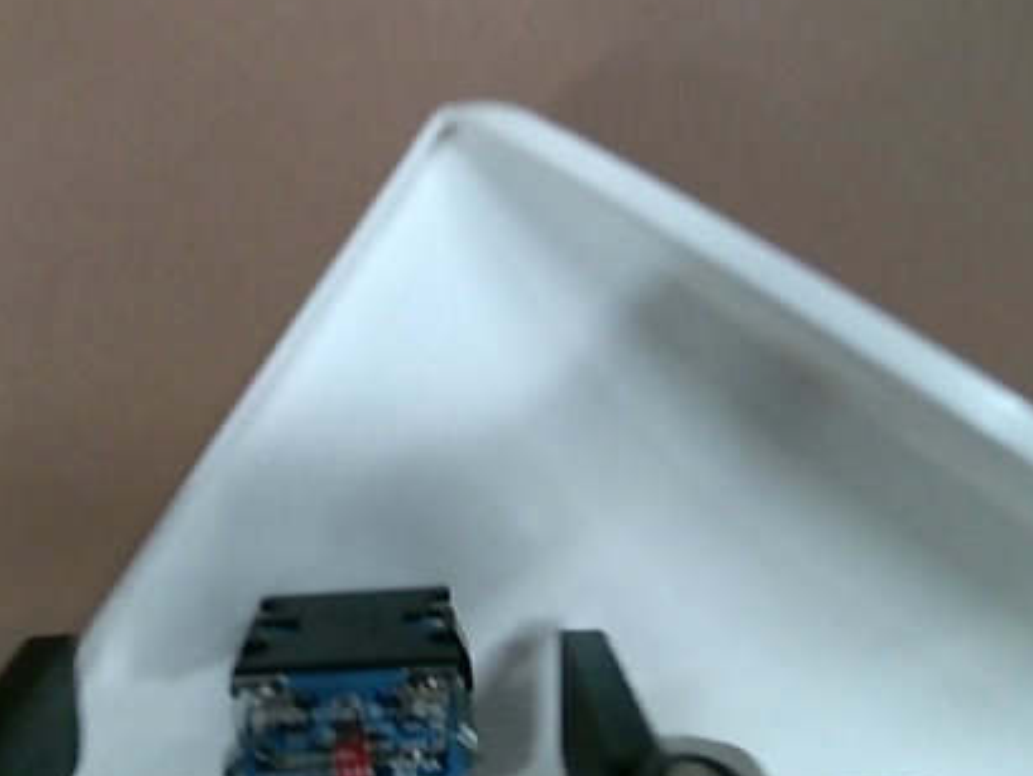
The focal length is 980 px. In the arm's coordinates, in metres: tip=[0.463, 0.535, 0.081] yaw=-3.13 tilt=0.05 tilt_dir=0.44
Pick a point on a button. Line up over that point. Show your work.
Button: pixel (354, 734)
Going straight down, the gripper lands at: (318, 663)
Gap right in the image ≈ 0.007 m
Gap up in the image ≈ -0.004 m
Image right, in the arm's axes = (cos(yaw), sin(yaw)) = (cos(-3.13), sin(-3.13)) = (-1.000, -0.012)
Image up, in the arm's axes = (-sin(yaw), cos(yaw)) = (0.012, -1.000)
Move = gap right × image right + gap up × image up = 0.007 × (-1.000, -0.012) + (-0.004) × (0.012, -1.000) = (-0.007, 0.004) m
New position = tip + move = (0.463, 0.535) + (-0.007, 0.004) = (0.456, 0.539) m
Length of the move = √((-0.007)² + 0.004²) = 0.008 m
Lined up before the move (within 0.02 m)? 0.008 < 0.02, so yes
